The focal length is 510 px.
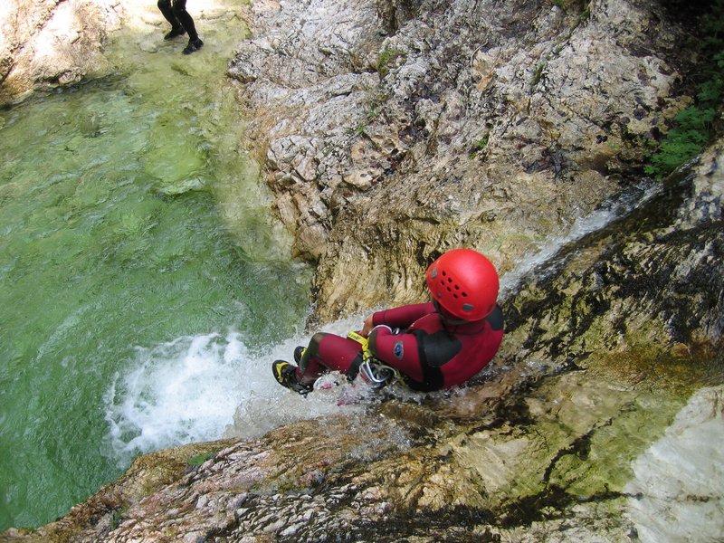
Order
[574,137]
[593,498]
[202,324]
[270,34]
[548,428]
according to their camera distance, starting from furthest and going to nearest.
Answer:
[270,34] → [202,324] → [574,137] → [548,428] → [593,498]

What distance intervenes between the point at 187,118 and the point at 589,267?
21.5 ft

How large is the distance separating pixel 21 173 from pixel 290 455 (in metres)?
6.51

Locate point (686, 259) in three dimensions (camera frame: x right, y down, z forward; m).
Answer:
(1.90, -0.07, 2.97)

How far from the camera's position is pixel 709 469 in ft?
7.06

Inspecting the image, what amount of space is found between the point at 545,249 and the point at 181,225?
4.43 metres

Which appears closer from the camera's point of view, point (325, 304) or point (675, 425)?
point (675, 425)

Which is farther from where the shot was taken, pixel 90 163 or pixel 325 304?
pixel 90 163

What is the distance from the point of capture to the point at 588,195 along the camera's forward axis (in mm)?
4188

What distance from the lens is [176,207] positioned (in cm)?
661

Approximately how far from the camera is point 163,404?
4.63 meters

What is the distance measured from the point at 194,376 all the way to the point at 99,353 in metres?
1.04

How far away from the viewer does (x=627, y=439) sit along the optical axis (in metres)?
2.44

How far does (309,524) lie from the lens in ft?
7.68

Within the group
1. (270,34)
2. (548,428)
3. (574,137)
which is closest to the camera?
(548,428)

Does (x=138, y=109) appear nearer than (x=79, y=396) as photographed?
No

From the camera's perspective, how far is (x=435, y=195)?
467cm

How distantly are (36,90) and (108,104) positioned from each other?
1.57 meters

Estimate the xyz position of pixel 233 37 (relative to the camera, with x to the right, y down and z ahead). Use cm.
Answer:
(-234, -428, 927)

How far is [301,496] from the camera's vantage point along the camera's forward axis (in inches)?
101

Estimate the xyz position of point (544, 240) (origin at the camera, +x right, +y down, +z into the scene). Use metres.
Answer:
(1.47, -0.25, 4.07)

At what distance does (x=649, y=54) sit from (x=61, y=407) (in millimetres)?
6184

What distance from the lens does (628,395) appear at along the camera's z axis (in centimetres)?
267
